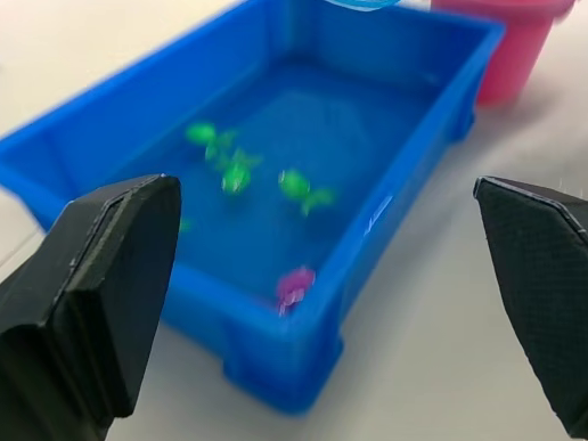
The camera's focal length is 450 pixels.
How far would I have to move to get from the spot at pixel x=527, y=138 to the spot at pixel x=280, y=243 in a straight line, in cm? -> Approximately 22 cm.
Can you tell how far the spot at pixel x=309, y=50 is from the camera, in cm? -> Its depth is about 39 cm.
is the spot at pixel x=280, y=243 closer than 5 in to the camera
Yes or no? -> no
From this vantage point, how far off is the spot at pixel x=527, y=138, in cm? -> Depth: 33 cm.
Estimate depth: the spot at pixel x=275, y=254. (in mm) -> The spot at pixel x=275, y=254 sits about 249 mm away.
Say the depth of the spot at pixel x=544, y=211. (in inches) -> Its depth is about 3 in.
